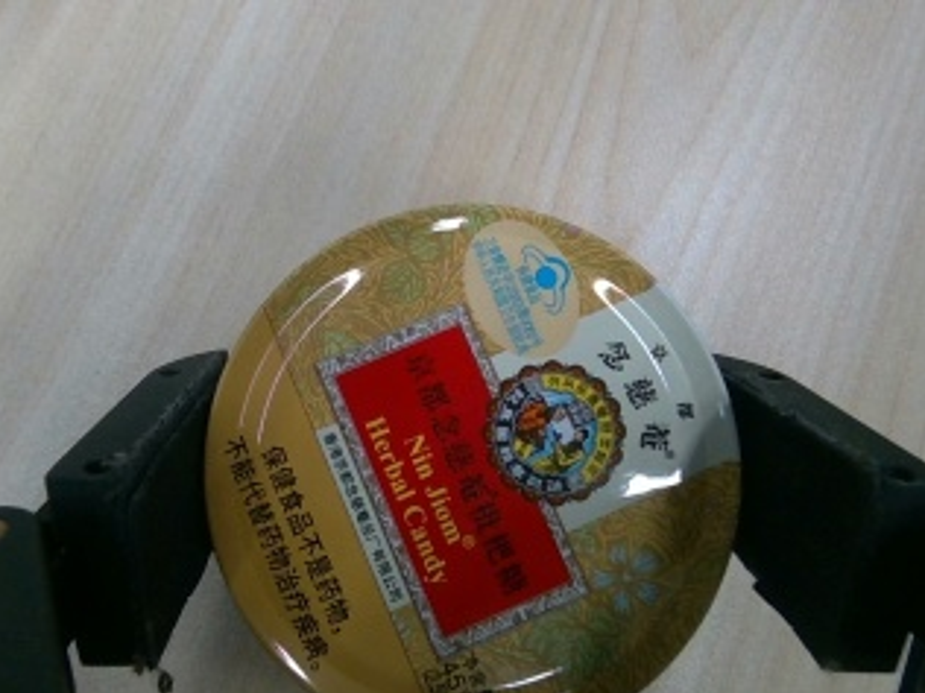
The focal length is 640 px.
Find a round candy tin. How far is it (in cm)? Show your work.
Position in the image: (475, 469)
Endpoints: (208, 455), (735, 449)
Size in pixels = √((735 − 208)² + (455 − 449)²) = 527 px
True size ≈ 6.5 cm
Distance from the camera = focal length × true size / size in pixels = 640 × 6.5 / 527 = 7.9 cm
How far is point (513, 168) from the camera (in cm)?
11.3
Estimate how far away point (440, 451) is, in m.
0.075
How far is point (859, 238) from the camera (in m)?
0.114
